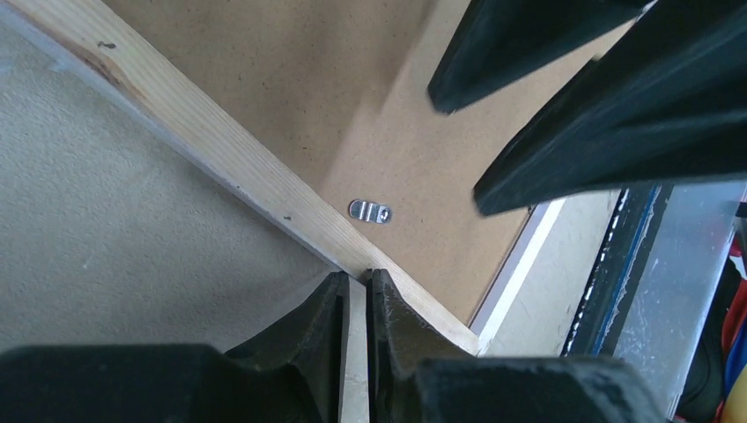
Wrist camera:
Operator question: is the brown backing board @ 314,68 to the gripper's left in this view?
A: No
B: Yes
B
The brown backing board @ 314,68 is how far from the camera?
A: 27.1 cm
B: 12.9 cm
B
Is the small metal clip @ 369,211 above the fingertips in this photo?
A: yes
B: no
A
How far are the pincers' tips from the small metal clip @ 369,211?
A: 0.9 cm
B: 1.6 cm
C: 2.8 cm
C
